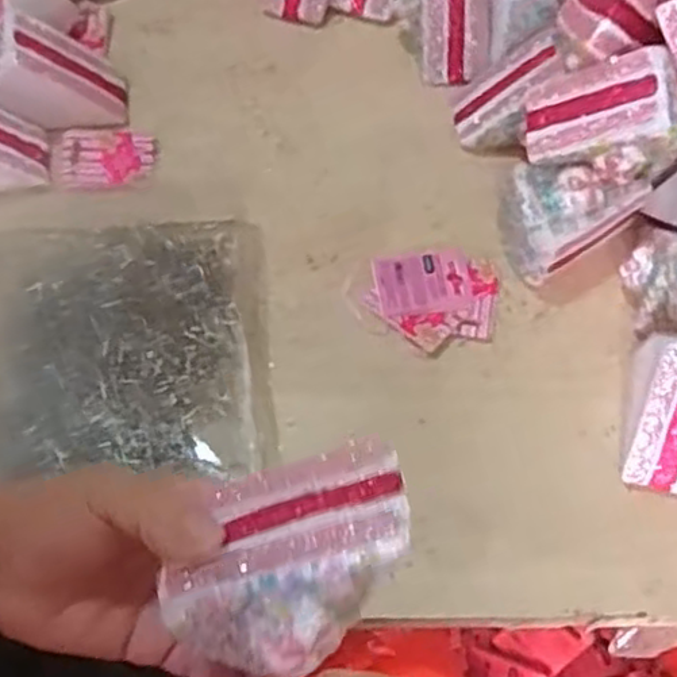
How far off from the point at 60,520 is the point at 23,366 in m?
0.257

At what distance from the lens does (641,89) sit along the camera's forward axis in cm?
53.9

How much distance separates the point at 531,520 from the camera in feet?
1.703

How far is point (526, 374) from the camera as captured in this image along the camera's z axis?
57.1 cm

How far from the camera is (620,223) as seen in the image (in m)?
0.611

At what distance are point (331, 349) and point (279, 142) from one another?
184 millimetres

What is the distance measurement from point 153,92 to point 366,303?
0.245 meters

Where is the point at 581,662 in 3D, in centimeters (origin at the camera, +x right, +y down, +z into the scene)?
(18.0, 23.9, 63.5)

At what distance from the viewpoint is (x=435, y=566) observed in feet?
1.642

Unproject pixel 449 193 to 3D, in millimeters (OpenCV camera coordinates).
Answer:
(79, -102, 641)

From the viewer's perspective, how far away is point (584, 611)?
0.492 meters

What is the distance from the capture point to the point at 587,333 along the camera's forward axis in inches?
23.38

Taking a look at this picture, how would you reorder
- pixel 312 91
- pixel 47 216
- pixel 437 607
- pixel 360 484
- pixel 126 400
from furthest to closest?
pixel 312 91 → pixel 47 216 → pixel 126 400 → pixel 437 607 → pixel 360 484

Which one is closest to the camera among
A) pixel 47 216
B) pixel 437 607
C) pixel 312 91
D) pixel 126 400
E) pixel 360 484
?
pixel 360 484

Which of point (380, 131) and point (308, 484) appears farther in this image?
point (380, 131)

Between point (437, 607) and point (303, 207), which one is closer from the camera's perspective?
point (437, 607)

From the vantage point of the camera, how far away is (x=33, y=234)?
60.7 cm

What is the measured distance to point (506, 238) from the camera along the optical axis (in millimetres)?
613

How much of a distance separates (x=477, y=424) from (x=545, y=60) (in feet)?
0.871

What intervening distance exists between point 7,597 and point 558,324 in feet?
1.298

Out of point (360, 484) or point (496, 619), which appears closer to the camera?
point (360, 484)

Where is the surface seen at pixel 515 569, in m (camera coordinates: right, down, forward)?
(0.103, 0.134, 0.502)

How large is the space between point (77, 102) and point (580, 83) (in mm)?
345
